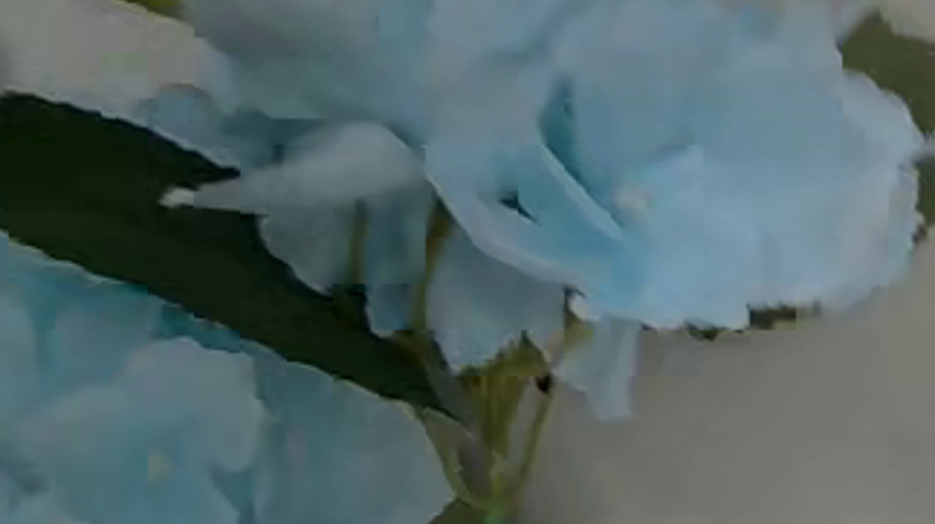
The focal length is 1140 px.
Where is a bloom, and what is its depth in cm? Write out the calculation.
Position in the image: (577, 102)
Endpoints: (213, 42), (909, 243)
Size in pixels = sqrt((909 - 213)^2 + (243 - 42)^2) = 724 px
Physical size ≈ 11.3 cm
Distance = focal length * physical size / size in pixels = 1140 * 11.3 / 724 = 17.8 cm
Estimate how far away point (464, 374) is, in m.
0.20
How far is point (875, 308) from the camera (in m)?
0.24
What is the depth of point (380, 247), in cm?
18.4
